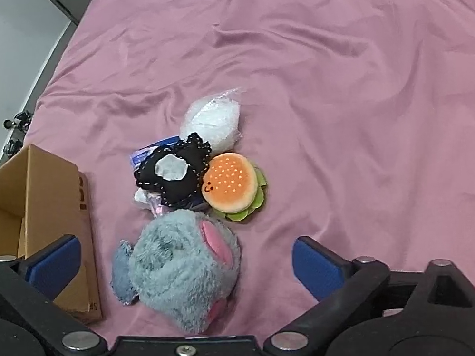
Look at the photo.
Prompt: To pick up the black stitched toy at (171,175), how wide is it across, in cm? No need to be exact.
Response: 5

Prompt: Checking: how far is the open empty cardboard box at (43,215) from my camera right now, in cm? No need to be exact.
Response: 34

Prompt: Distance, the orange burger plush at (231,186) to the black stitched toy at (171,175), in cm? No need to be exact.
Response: 5

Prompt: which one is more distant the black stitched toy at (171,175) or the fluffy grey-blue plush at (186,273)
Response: black stitched toy

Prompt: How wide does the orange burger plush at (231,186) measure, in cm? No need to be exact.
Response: 5

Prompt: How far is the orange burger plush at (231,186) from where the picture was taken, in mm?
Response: 288

